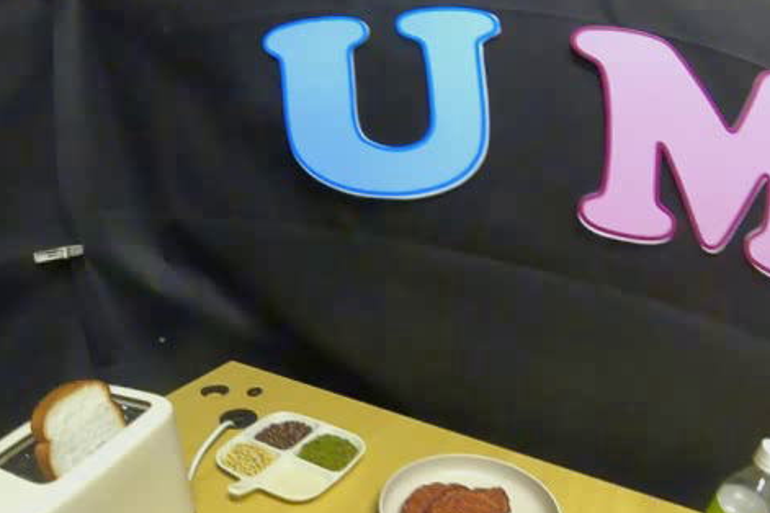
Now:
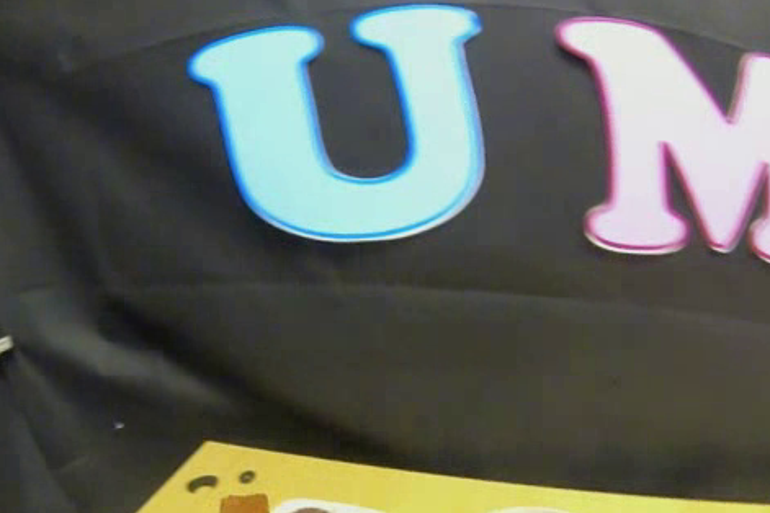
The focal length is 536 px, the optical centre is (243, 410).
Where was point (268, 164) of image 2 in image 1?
[313, 126]
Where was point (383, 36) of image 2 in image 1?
[421, 31]
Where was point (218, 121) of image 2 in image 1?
[280, 88]
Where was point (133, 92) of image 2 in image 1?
[215, 56]
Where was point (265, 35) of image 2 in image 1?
[326, 22]
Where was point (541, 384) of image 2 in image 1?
[522, 349]
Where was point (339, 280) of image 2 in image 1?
[360, 231]
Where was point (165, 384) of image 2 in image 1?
[206, 305]
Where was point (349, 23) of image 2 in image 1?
[395, 18]
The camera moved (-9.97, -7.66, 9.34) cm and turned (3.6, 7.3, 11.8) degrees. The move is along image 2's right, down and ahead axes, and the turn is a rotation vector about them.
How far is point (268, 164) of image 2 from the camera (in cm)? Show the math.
Match in image 1: (313, 126)
Lens distortion: too large to triangulate
Depth by eye ≈ 57.2 cm
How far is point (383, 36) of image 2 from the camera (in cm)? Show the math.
Match in image 1: (421, 31)
Lens distortion: too large to triangulate
Depth by eye ≈ 41.7 cm
